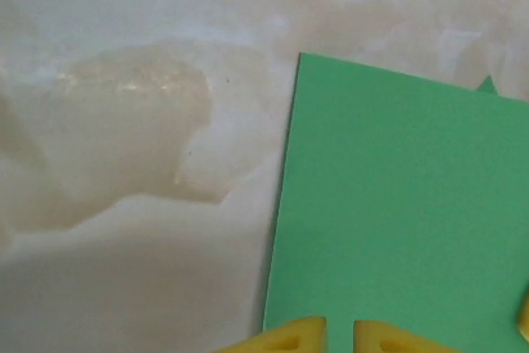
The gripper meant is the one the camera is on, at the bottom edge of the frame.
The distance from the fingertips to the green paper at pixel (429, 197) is 4.7 cm.
